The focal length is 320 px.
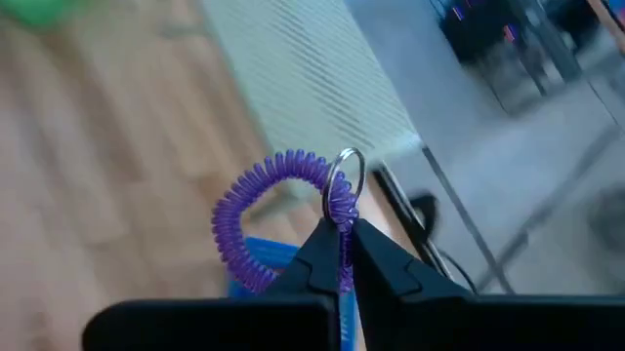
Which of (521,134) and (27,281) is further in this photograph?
(521,134)

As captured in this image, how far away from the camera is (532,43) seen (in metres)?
2.546

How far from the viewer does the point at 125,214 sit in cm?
35.3

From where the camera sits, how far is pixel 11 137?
1.068 ft

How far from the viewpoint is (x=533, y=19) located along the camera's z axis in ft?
7.971

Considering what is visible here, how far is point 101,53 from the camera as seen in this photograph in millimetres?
402

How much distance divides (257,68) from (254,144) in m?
0.146

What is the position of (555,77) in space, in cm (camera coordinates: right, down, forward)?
(200.3, -83.1, 264.8)

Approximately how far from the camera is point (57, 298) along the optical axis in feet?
0.983

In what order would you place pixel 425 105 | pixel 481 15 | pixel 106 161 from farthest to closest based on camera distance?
pixel 481 15 → pixel 425 105 → pixel 106 161

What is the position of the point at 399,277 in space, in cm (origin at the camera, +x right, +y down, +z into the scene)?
(1.7, 2.1, 6.5)

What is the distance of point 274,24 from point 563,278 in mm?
3001

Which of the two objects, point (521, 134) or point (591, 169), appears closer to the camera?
point (521, 134)

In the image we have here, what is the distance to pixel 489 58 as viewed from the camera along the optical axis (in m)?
2.812

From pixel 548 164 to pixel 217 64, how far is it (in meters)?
3.424

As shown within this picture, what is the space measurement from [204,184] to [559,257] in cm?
301.3

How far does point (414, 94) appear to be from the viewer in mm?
2401

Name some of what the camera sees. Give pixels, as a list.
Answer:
- small metal ring [349, 174]
